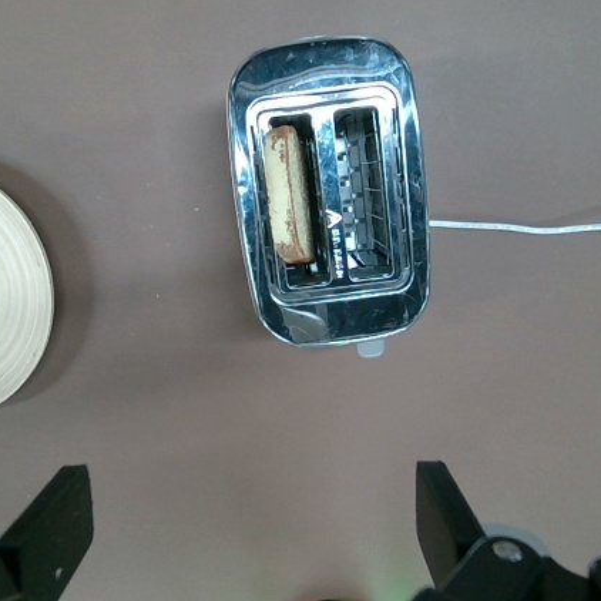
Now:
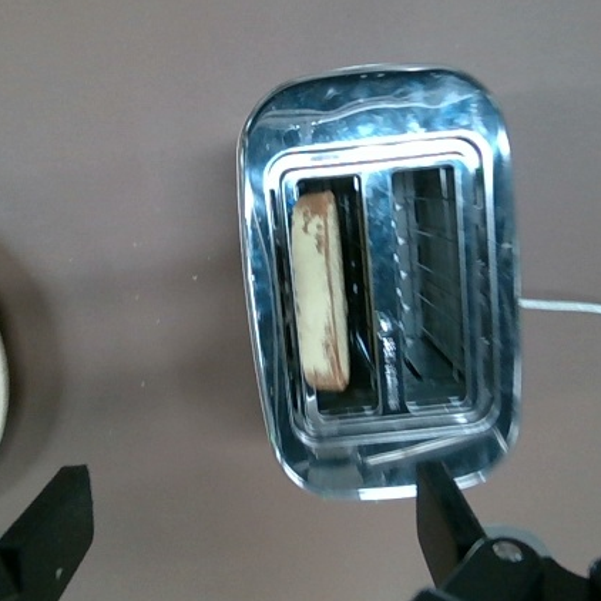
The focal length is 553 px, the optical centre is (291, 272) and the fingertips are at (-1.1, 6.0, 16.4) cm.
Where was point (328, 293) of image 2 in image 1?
[288, 187]
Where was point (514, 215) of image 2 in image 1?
[419, 139]
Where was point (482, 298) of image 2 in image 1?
[400, 200]
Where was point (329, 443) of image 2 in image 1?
[296, 304]
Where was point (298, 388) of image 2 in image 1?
[273, 267]
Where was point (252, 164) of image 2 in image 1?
[237, 108]
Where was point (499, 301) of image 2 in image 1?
[410, 200]
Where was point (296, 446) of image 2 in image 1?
[274, 307]
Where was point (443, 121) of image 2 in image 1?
[368, 75]
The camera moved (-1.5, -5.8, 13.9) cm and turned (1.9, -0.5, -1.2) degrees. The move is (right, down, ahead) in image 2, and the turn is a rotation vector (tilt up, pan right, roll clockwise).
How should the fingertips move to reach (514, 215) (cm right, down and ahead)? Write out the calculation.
Match in image 1: (419, 139)
Lens distortion: small
Corrected for the turn = (419, 139) rotated by (-1.9, 0.5, 1.2) degrees = (426, 161)
Disparity in x = 426 − 514 = -88 px
Pixels from centre = 426 − 291 = 135 px
Depth = (focal length × move right − pixels from centre × move ahead) / disparity = (553 × (-1.5) − 135 × 13.9) / (-88) = (-829.5 − 1876.5) / (-88) = -2706 / (-88) = 30.8 cm
Right of the camera = (x − centre x) × depth / focal length = (514 − 291) × 30.8 / 553 = 12.4 cm
Down from the camera = (y − centre y) × depth / focal length = (215 − 272) × 30.8 / 553 = -3.2 cm
From the fingertips = (right, down, depth) − fingertips = (12.4, -3.2, 30.8) − (-1.1, 6.0, 16.4) = (13.5, -9.2, 14.4) cm
Would closing now pinch that exact spot? no
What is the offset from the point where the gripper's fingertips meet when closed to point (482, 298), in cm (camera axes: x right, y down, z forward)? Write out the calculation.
Match in image 1: (400, 200)
Lens distortion: small
Corrected for the turn = (400, 200) rotated by (-1.9, 0.5, 1.2) degrees = (406, 221)
Disparity in y = 221 − 298 = -77 px
Pixels from centre = 221 − 272 = -51 px
Depth = (focal length × move down − pixels from centre × move ahead) / disparity = (553 × (-5.8) − (-51) × 13.9) / (-77) = (-3207.4 − (-708.9)) / (-77) = -2498.5 / (-77) = 32.4 cm
Right of the camera = (x − centre x) × depth / focal length = (482 − 291) × 32.4 / 553 = 11.2 cm
Down from the camera = (y − centre y) × depth / focal length = (298 − 272) × 32.4 / 553 = 1.5 cm
From the fingertips = (right, down, depth) − fingertips = (11.2, 1.5, 32.4) − (-1.1, 6.0, 16.4) = (12.3, -4.5, 16.0) cm
Would closing now pinch that exact spot? no
